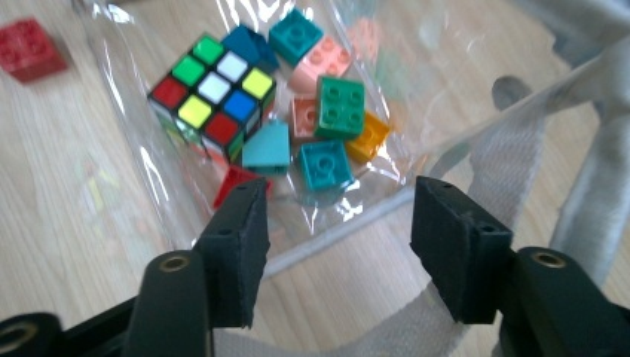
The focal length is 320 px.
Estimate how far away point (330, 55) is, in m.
0.26
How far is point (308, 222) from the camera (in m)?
0.24
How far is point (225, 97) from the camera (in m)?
0.19
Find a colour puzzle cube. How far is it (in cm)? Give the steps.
Position in the image: (211, 92)
Edge pixels: (171, 71), (256, 128)
Size in pixels = √((256 - 171)² + (128 - 71)²) = 102 px
Actual size ≈ 6.0 cm
Depth = focal length × actual size / size in pixels = 320 × 6.0 / 102 = 18.8 cm
